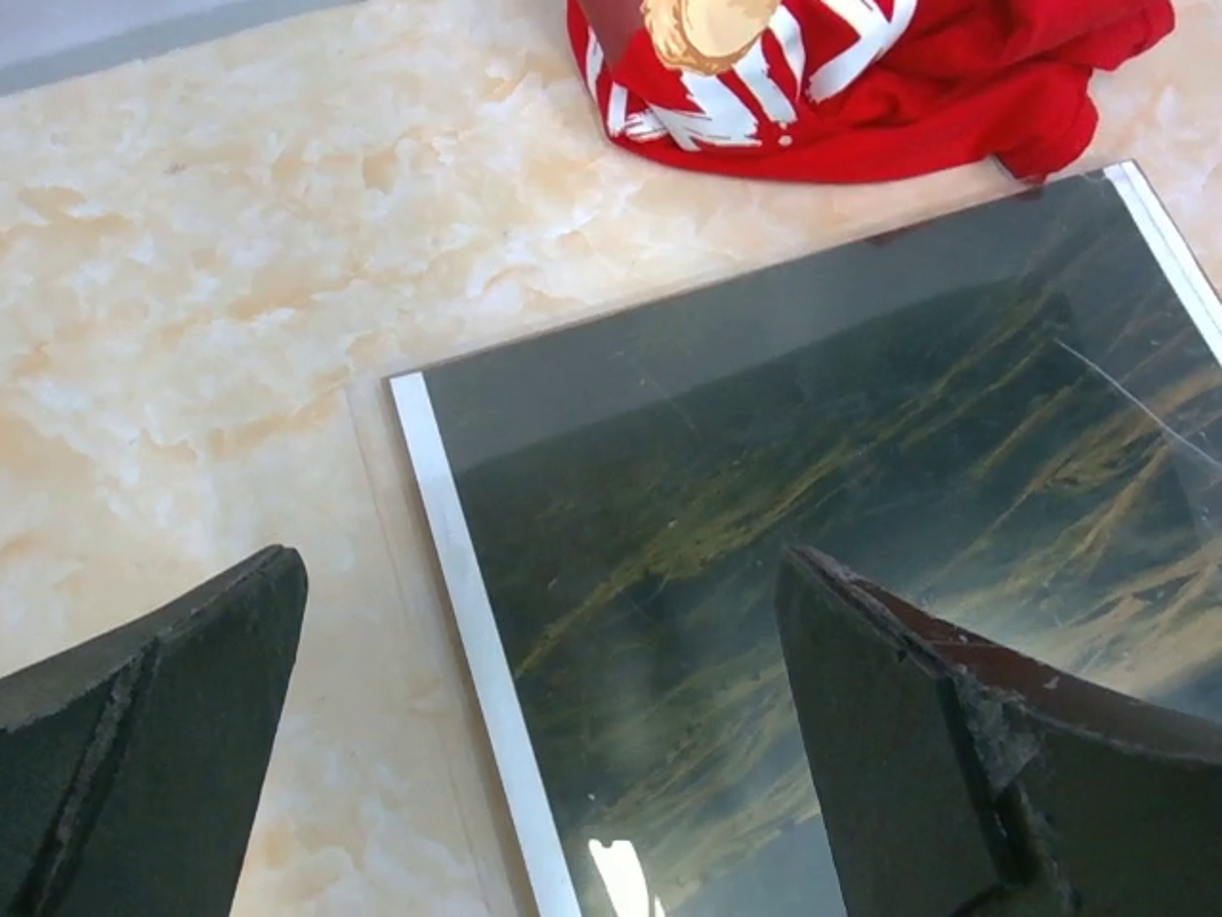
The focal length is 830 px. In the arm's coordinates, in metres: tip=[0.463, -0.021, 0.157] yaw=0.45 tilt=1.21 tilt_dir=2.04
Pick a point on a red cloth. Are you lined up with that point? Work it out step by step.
Red cloth: at (818, 113)
Where the gripper would land if lowered straight down: (556, 650)
Gap right in the picture ≈ 0.098 m
Gap up in the picture ≈ 0.188 m
Picture right, in the arm's axes = (cos(yaw), sin(yaw)) = (cos(0.45), sin(0.45)) = (0.900, 0.435)
Picture up, in the arm's axes = (-sin(yaw), cos(yaw)) = (-0.435, 0.900)
Move = gap right · picture right + gap up · picture up = 0.098 · (0.900, 0.435) + 0.188 · (-0.435, 0.900) = (0.006, 0.212) m
Goal = tip + move = (0.463, -0.021) + (0.006, 0.212) = (0.469, 0.191) m
Length of the move = √(0.006² + 0.212²) = 0.212 m
Lined up (within 0.02 m)? 0.212 ≥ 0.02, so no
